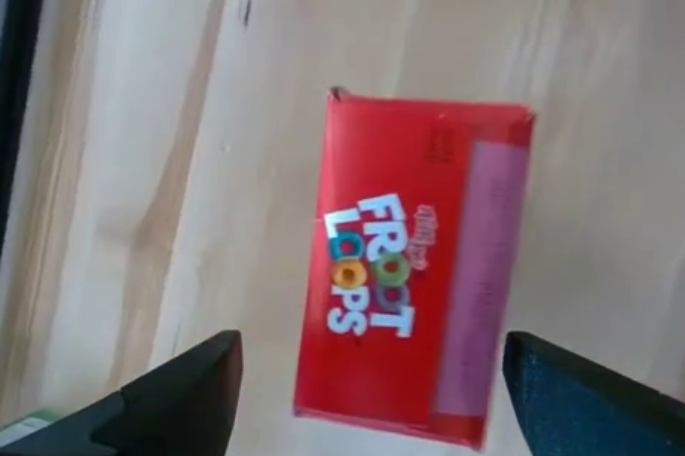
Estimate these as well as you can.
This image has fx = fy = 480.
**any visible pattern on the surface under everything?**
Yes, it has streaky wood grain with some darker brown bands.

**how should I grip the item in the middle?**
Squeeze it gently across its two long sides so it doesn't get crushed.

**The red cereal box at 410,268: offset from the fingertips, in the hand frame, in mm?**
right by 5, then up by 23, then back by 5

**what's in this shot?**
A small red Froot Loops box lies on a pale wooden surface, with two dark gripper fingers at the bottom of the frame.

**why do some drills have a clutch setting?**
It limits the torque so screws don't get overdriven or stripped.

